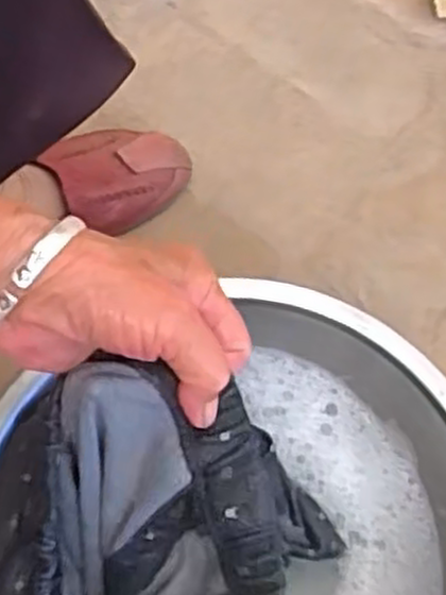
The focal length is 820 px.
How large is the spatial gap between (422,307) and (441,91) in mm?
214

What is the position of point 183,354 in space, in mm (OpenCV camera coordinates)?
(-16, 21, 331)

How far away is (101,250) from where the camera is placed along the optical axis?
1.063 ft

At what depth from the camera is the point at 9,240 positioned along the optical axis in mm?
309

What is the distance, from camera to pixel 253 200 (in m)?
0.705

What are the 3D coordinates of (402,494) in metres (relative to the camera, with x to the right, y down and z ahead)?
(0.127, 0.137, 0.608)

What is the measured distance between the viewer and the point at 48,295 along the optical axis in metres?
0.316

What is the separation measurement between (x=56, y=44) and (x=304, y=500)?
35.3cm

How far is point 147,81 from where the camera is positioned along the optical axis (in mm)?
729

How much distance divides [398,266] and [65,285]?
0.436 meters

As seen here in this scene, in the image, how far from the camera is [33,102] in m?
0.496

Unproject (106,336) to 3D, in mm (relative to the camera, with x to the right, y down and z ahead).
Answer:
(-45, 14, 324)

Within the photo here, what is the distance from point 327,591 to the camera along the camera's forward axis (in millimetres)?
585

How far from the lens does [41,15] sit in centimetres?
44.7

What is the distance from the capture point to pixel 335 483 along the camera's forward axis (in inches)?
23.82
